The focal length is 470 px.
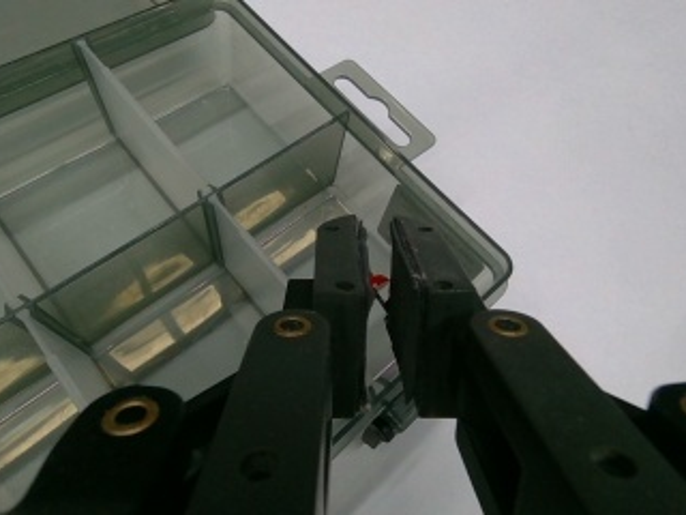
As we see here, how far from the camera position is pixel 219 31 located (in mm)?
160

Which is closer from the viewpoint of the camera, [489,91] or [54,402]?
[54,402]

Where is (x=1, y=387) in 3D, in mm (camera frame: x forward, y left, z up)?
(118, 87, -33)

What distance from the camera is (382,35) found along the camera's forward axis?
21.0cm

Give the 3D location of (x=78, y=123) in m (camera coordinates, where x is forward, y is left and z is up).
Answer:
(0.159, 0.091, 0.046)

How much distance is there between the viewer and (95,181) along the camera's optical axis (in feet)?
0.518

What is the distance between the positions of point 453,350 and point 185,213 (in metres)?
0.073

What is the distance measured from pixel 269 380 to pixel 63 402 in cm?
9.9

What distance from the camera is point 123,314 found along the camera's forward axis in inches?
5.28

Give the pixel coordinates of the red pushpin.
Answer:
(380, 282)

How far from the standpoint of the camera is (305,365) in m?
0.063

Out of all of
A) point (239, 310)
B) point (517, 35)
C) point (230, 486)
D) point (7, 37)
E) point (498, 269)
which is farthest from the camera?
point (517, 35)

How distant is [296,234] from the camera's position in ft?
0.524

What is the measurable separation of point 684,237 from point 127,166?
0.707ft

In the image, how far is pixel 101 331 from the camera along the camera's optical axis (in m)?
0.133

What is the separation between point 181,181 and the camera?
0.426 feet

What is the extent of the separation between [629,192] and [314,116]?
0.136 metres

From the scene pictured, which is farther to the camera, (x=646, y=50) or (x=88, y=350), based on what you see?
(x=646, y=50)
